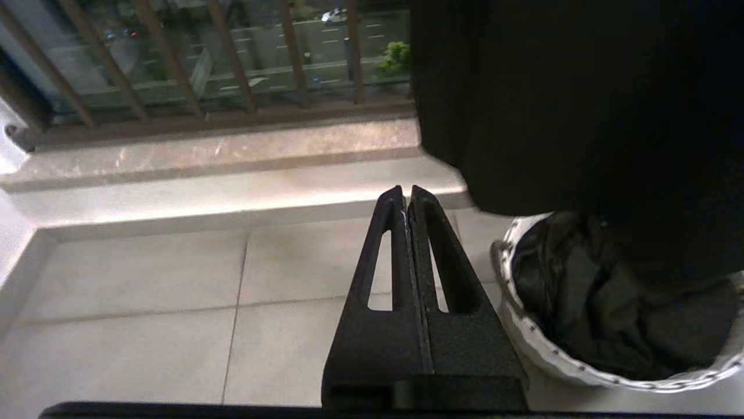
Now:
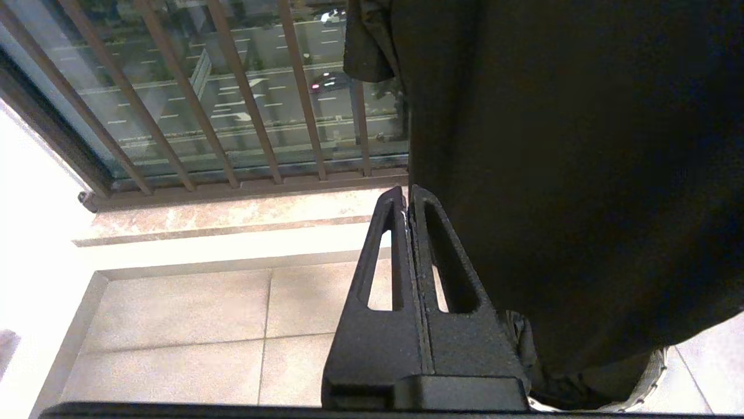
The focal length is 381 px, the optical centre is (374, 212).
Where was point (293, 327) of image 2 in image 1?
[271, 293]
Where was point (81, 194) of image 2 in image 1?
[10, 127]
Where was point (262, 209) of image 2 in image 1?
[232, 146]
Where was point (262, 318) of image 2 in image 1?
[234, 283]
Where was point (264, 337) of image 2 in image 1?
[236, 305]
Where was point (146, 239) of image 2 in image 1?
[91, 183]
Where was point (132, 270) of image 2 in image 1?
[83, 229]
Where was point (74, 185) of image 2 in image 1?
[3, 118]
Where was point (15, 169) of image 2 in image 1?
out of view
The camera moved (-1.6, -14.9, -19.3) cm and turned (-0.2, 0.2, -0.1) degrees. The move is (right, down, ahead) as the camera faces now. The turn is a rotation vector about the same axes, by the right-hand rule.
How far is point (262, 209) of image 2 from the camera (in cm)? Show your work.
Same point in image 1: (232, 146)
Lens distortion: small
Corrected for the turn = (232, 146) rotated by (0.2, -0.2, 0.1) degrees = (231, 144)
Disparity in y = 144 - 209 = -65 px
Pixels from centre = 144 - 212 = -68 px
Depth = (focal length · move down - pixels from centre · move ahead) / disparity = (381 · (-14.9) - (-68) · (-19.3)) / (-65) = (-5676.9 - 1312.4) / (-65) = -6989.3 / (-65) = 107.5 cm
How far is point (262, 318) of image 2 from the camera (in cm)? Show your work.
Same point in image 1: (234, 283)
Lens distortion: small
Corrected for the turn = (234, 283) rotated by (0.2, -0.2, 0.1) degrees = (232, 281)
Disparity in y = 281 - 318 = -37 px
Pixels from centre = 281 - 212 = 69 px
Depth = (focal length · move down - pixels from centre · move ahead) / disparity = (381 · (-14.9) - 69 · (-19.3)) / (-37) = (-5676.9 - (-1331.7)) / (-37) = -4345.2 / (-37) = 117.4 cm
